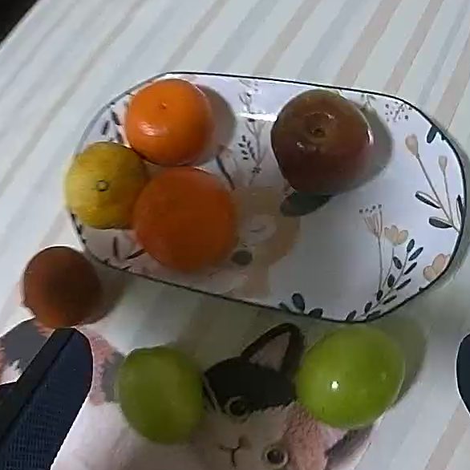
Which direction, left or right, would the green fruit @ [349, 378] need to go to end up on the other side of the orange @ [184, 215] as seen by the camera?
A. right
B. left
B. left
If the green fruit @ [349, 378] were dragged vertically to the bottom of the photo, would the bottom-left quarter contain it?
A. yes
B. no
B. no
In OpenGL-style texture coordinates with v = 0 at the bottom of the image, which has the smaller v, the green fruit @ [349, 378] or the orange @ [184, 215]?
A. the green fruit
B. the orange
A. the green fruit
